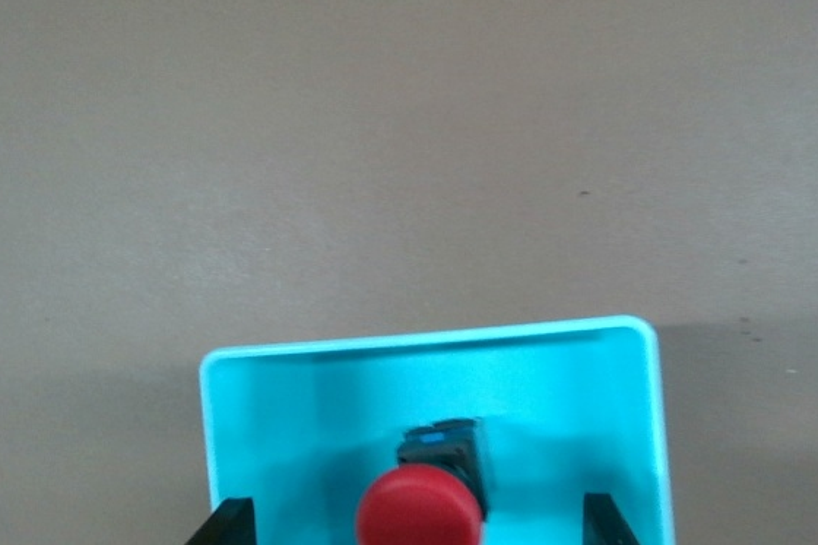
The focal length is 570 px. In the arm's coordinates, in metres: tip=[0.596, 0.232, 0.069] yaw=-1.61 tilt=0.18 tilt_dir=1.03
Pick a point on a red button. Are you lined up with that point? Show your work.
Red button: pixel (418, 519)
Where the gripper would land: (421, 509)
Gap right in the image ≈ -0.001 m
Gap up in the image ≈ -0.002 m
Image right, in the arm's axes = (cos(yaw), sin(yaw)) = (cos(-1.61), sin(-1.61)) = (-0.039, -0.999)
Image up, in the arm's axes = (-sin(yaw), cos(yaw)) = (0.999, -0.039)
Move = gap right * image right + gap up * image up = -0.001 * (-0.039, -0.999) + (-0.002) * (0.999, -0.039) = (-0.002, 0.001) m
Target = tip + move = (0.596, 0.232) + (-0.002, 0.001) = (0.594, 0.233) m
Distance to move = sqrt((-0.002)^2 + 0.001^2) = 0.002 m
Lined up (within 0.02 m)? 0.002 < 0.02, so yes
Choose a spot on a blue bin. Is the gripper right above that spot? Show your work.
Blue bin: pixel (304, 420)
Where the gripper would land: (421, 509)
Gap right in the image ≈ -0.061 m
Gap up in the image ≈ 0.014 m
Image right, in the arm's axes = (cos(yaw), sin(yaw)) = (cos(-1.61), sin(-1.61)) = (-0.039, -0.999)
Image up, in the arm's axes = (-sin(yaw), cos(yaw)) = (0.999, -0.039)
Move = gap right * image right + gap up * image up = -0.061 * (-0.039, -0.999) + 0.014 * (0.999, -0.039) = (0.016, 0.060) m
Target = tip + move = (0.596, 0.232) + (0.016, 0.060) = (0.612, 0.292) m
Distance to move = sqrt(0.016^2 + 0.060^2) = 0.062 m
Lined up (within 0.02 m)? 0.062 >= 0.02, so no
